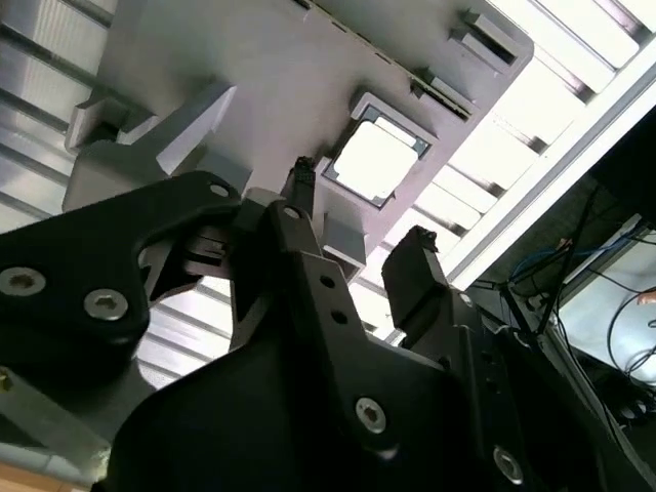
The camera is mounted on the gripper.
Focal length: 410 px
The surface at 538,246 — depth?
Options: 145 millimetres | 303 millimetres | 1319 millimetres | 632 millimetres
1319 millimetres

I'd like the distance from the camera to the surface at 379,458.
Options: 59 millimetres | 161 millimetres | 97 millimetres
59 millimetres

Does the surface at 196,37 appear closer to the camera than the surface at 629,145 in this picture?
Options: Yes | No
Yes

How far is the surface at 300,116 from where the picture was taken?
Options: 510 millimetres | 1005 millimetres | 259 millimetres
259 millimetres

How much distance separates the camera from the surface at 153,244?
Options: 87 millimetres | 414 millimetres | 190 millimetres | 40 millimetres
87 millimetres

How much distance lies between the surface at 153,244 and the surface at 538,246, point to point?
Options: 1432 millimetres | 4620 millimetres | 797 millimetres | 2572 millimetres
1432 millimetres

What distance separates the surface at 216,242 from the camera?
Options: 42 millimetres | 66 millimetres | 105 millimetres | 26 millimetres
105 millimetres

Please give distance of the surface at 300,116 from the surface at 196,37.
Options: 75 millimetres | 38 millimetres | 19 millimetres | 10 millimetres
75 millimetres

